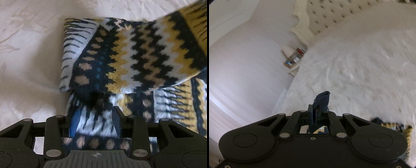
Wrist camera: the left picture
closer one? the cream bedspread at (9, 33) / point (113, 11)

The cream bedspread at (9, 33)

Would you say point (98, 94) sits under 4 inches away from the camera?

No

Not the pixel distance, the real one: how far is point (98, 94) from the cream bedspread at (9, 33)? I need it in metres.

0.156 metres

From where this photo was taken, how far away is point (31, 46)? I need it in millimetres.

178 millimetres

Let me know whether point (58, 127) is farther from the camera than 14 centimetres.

No

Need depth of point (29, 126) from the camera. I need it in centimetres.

8.3 centimetres

